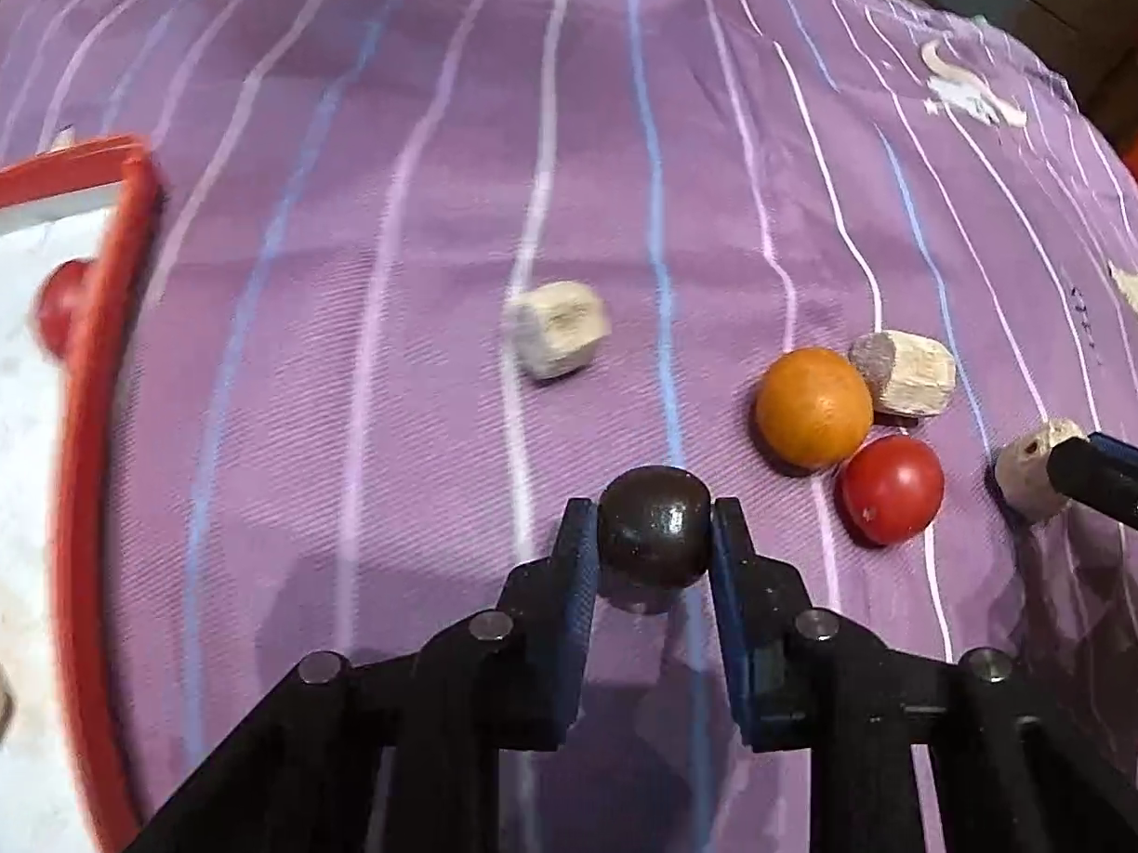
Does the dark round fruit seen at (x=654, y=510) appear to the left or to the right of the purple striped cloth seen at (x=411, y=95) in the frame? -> Right
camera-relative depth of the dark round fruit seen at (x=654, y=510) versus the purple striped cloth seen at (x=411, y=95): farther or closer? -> Closer
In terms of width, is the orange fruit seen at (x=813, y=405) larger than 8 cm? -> No
